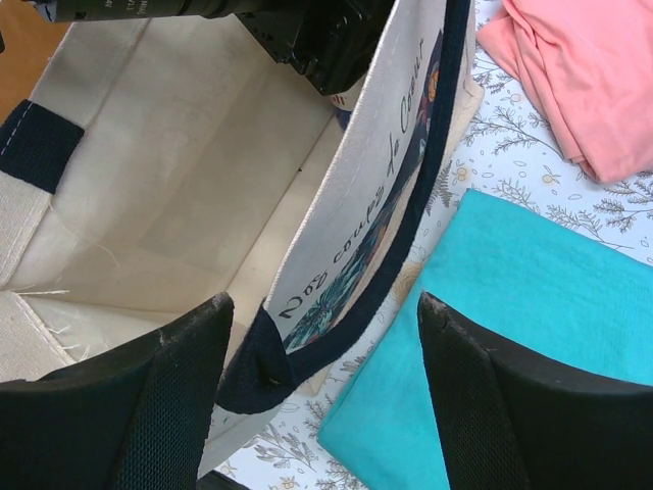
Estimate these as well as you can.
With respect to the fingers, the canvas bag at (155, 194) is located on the left.
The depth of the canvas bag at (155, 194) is 10.5 inches.
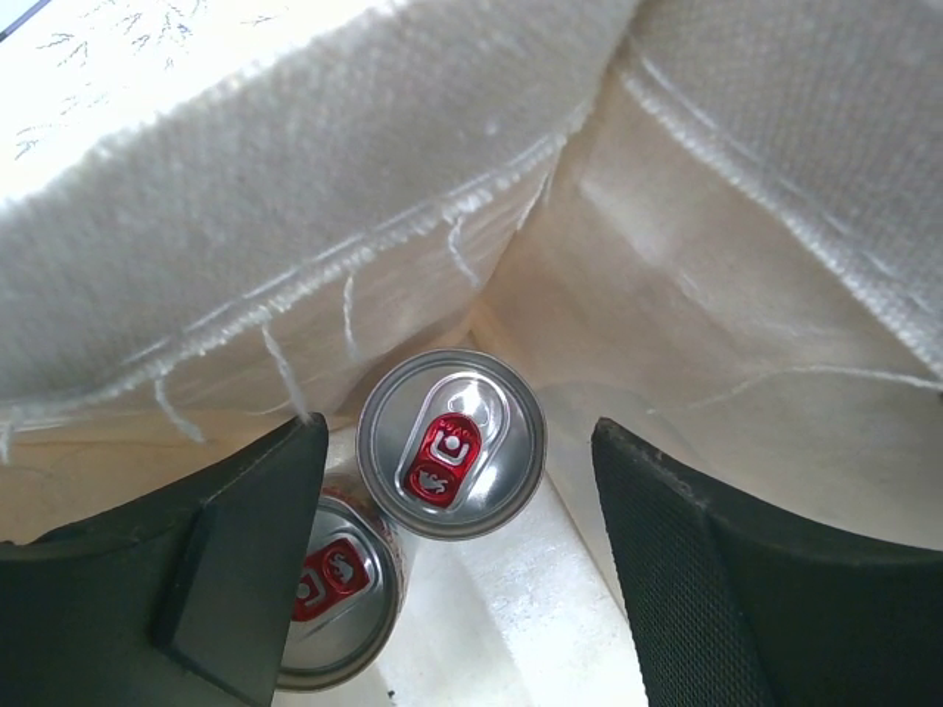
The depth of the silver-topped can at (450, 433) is 6.1 inches.
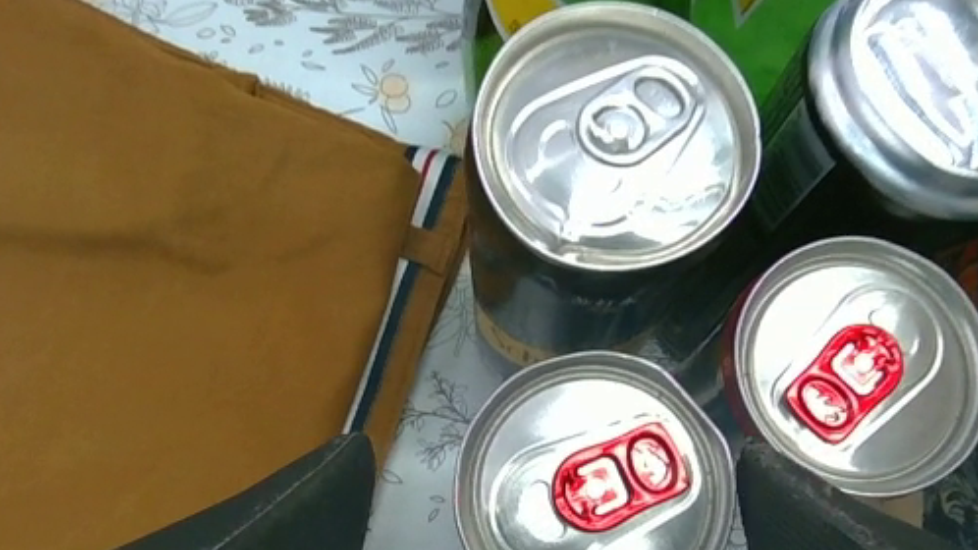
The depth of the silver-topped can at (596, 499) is 5.3 inches.
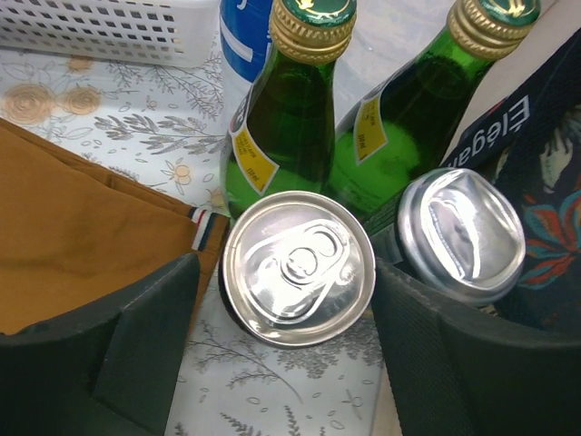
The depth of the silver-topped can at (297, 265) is 4.9 inches.
